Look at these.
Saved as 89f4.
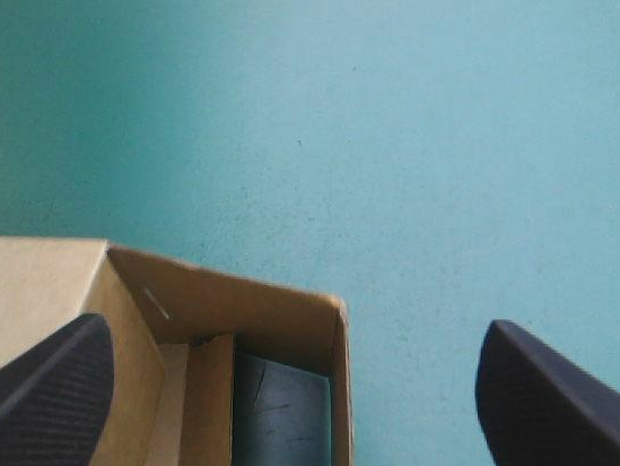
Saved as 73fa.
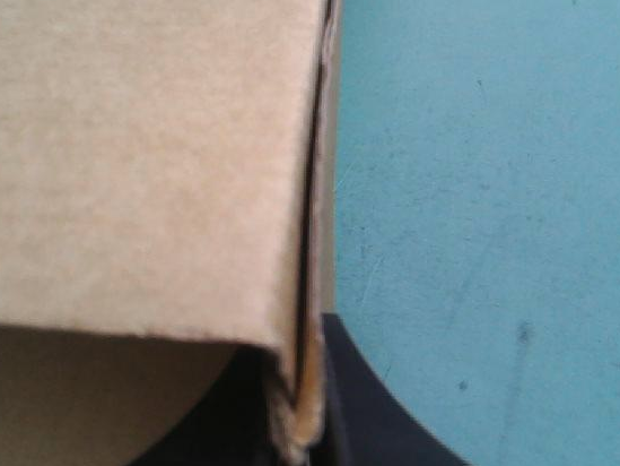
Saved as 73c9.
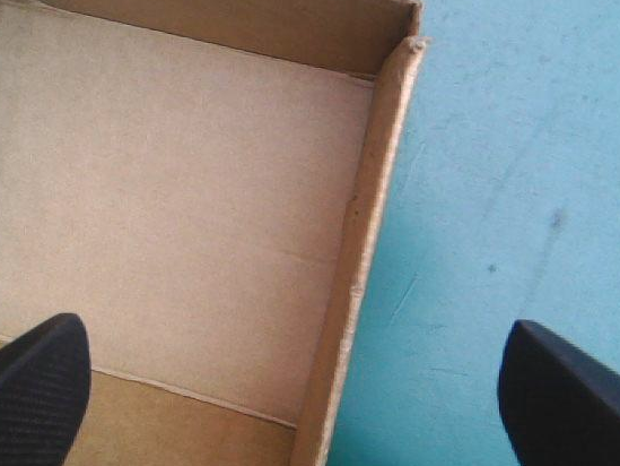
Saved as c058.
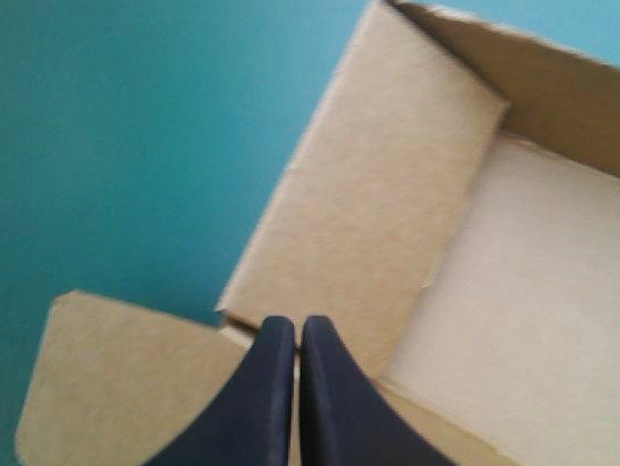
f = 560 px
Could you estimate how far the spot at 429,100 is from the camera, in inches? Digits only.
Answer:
11.4
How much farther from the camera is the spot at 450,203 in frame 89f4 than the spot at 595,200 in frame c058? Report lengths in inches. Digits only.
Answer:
4.1
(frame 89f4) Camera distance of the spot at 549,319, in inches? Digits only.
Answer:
16.4
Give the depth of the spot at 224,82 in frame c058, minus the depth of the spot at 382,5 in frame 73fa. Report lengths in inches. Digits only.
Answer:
2.1
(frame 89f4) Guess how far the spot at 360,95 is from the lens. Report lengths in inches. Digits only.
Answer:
19.0
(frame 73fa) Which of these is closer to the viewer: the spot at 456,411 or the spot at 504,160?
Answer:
spot at 456,411
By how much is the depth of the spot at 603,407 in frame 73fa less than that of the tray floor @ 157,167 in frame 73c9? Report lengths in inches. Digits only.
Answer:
1.6
